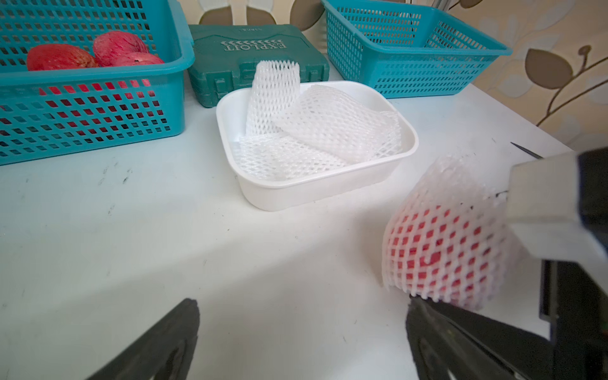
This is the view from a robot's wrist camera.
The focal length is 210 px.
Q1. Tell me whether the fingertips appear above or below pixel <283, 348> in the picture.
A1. In the picture, the fingertips are above pixel <283, 348>.

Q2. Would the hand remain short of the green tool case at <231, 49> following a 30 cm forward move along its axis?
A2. Yep

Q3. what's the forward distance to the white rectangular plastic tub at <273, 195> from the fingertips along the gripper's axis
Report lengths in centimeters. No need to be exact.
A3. The white rectangular plastic tub at <273, 195>: 14 cm.

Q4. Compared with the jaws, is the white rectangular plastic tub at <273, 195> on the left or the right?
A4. Confirmed: left.

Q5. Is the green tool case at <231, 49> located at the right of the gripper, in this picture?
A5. Nope

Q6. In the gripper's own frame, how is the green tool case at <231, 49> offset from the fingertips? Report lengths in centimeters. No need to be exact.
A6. In the end effector's own frame, reaching the green tool case at <231, 49> takes a move of 13 cm to the left, 12 cm up and 37 cm forward.

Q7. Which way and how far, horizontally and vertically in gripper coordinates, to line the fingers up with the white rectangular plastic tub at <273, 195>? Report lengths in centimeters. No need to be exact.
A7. Shift 3 cm to the left and 2 cm down.

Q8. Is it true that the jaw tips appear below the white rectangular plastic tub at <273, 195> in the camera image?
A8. Yep.

